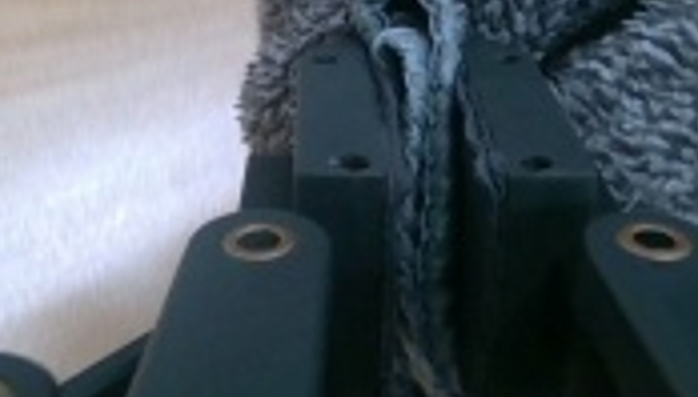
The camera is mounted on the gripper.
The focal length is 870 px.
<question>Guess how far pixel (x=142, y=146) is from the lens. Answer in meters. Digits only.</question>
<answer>0.198</answer>
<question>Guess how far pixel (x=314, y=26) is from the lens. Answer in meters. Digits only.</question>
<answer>0.120</answer>
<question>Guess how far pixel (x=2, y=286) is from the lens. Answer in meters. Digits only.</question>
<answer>0.173</answer>
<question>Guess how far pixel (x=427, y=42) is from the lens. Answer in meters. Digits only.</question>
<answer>0.104</answer>
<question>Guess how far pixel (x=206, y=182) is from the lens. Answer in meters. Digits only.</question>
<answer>0.203</answer>
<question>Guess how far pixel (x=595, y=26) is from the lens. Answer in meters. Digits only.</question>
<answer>0.116</answer>
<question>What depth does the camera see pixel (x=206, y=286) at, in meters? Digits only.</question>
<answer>0.071</answer>
